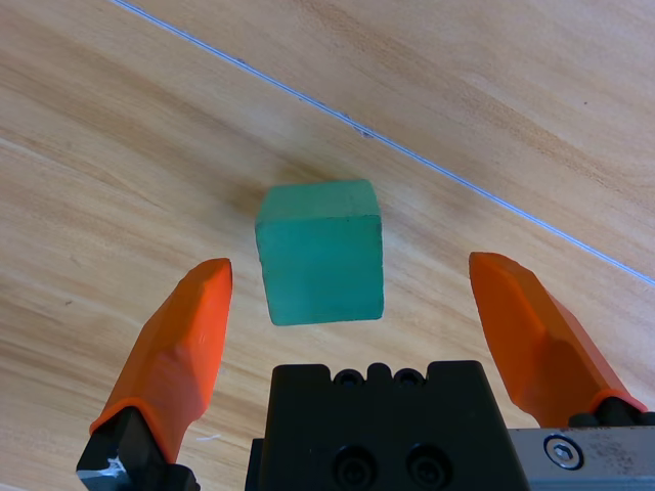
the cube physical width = 40 millimetres
